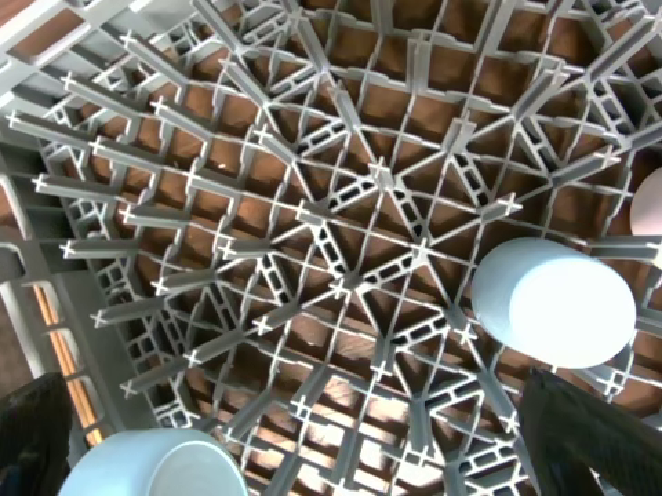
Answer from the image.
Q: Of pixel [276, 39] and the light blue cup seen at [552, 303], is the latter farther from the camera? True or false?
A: False
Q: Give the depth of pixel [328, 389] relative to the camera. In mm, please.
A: That's 350 millimeters.
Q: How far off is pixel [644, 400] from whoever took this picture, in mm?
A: Depth: 314 millimeters.
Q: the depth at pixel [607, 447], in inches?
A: It's 2.7 inches away.
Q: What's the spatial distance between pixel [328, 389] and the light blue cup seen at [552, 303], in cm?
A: About 18.5 centimeters, straight-line.
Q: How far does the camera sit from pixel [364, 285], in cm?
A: 33.2 centimeters, roughly.
